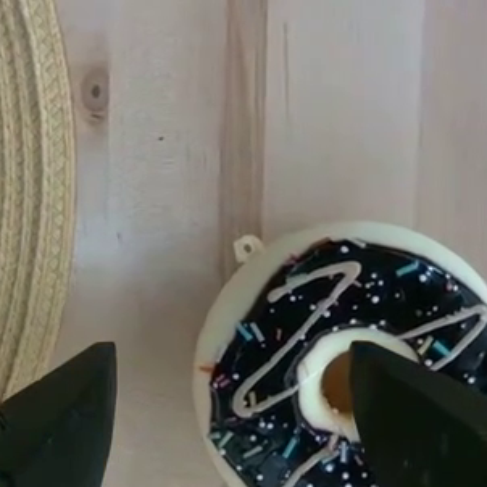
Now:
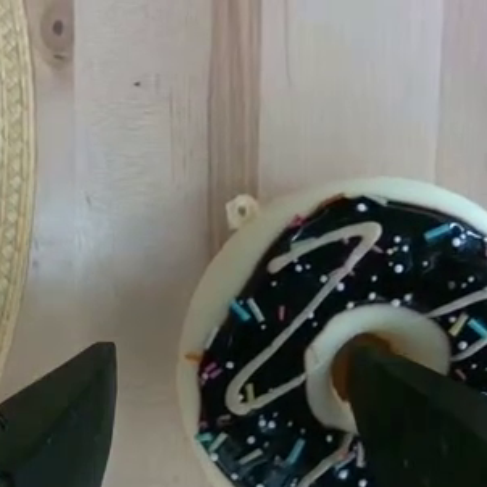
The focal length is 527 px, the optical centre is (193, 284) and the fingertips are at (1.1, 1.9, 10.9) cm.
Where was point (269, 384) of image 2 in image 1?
[268, 392]
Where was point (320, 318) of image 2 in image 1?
[310, 339]
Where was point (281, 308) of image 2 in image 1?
[278, 331]
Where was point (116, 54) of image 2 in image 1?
[144, 114]
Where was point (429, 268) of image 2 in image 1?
[401, 299]
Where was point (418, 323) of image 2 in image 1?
[392, 343]
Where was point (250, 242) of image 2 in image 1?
[254, 275]
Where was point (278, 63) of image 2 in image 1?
[280, 121]
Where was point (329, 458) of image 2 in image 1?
[317, 454]
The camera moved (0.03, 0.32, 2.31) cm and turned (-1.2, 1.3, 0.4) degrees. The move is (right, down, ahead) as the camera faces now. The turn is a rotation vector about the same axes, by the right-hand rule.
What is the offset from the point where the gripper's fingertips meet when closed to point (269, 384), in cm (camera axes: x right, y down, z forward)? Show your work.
Match in image 1: (268, 392)
Lens distortion: small, but the point shifts too little to triangulate reliably
Estimated depth ≈ 10.2 cm
Right of the camera = (x - centre x) × depth / focal length = (269 - 193) × 10.2 / 527 = 1.5 cm
Down from the camera = (y - centre y) × depth / focal length = (384 - 284) × 10.2 / 527 = 1.9 cm
Offset = (right, down, depth) - fingertips = (1.5, 1.9, 10.2) - (1.1, 1.9, 10.9) = (0.4, 0.0, -0.7) cm
Would the fingertips close on that exact spot? yes
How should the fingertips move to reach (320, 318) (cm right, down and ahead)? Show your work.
Match in image 1: (310, 339)
Lens distortion: small
Corrected for the turn = (310, 339) rotated by (1.2, -1.3, -0.4) degrees = (298, 327)
Disparity in x = 298 - 320 = -22 px
Pixels from centre = 298 - 193 = 105 px
Depth = (focal length × move right - pixels from centre × move ahead) / disparity = (527 × 0.03 - 105 × 2.31) / (-22) = (15.81 - 242.55) / (-22) = -226.74 / (-22) = 10.3 cm
Right of the camera = (x - centre x) × depth / focal length = (320 - 193) × 10.3 / 527 = 2.5 cm
Down from the camera = (y - centre y) × depth / focal length = (318 - 284) × 10.3 / 527 = 0.7 cm
Offset = (right, down, depth) - fingertips = (2.5, 0.7, 10.3) - (1.1, 1.9, 10.9) = (1.4, -1.2, -0.6) cm
Would the fingertips close on that exact spot? maybe
